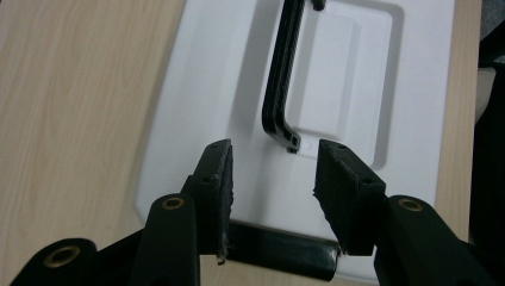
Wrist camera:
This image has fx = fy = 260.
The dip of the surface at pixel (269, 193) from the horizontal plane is 1 degree.
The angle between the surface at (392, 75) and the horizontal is 25 degrees.
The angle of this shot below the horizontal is 82 degrees.
